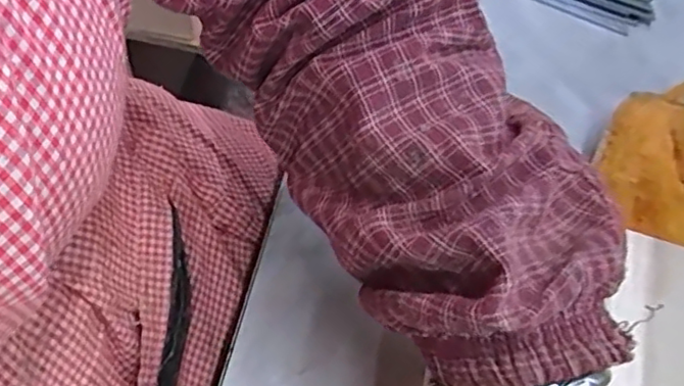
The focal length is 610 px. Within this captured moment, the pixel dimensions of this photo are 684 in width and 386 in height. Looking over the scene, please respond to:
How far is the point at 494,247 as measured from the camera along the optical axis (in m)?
0.179

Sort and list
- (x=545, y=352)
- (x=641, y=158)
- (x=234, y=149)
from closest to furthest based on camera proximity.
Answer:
(x=545, y=352)
(x=641, y=158)
(x=234, y=149)

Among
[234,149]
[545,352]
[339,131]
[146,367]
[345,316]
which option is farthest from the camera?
[234,149]

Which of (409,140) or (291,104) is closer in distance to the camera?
(409,140)

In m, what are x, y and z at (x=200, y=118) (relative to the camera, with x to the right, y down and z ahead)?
(-0.097, -0.050, 0.405)

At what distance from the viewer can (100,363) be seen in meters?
0.262

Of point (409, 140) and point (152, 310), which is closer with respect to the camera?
point (409, 140)

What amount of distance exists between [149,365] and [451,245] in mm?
171

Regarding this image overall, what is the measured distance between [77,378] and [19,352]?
1.33 inches

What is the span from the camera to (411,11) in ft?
0.675

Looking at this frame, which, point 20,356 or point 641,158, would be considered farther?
point 641,158

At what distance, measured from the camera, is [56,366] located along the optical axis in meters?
0.238

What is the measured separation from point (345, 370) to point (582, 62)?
0.269 metres

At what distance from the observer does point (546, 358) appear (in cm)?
19.1

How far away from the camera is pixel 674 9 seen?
452 millimetres

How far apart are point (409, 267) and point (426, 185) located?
2.8 cm

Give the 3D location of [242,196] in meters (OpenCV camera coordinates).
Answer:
(-0.062, 0.002, 0.374)

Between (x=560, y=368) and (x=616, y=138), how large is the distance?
0.208 m

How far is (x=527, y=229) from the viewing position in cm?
19.9

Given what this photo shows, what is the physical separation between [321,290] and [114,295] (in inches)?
4.14

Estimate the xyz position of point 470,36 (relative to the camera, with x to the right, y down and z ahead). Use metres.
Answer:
(0.044, -0.055, 0.217)

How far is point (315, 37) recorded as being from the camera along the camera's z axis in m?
0.204

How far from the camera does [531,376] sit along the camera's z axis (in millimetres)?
190
